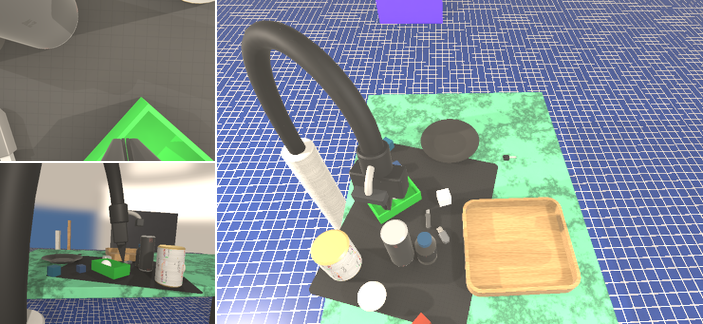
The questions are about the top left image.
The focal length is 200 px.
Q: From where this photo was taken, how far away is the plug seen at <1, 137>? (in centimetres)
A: Roughly 15.5 centimetres.
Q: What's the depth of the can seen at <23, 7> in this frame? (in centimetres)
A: Roughly 8.1 centimetres.
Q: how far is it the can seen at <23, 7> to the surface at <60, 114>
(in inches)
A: Roughly 4.0 inches.
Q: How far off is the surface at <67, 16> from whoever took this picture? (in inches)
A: Roughly 5.1 inches.
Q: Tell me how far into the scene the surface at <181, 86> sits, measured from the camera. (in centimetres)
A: Roughly 16.1 centimetres.
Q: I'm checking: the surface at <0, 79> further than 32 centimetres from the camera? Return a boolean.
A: False
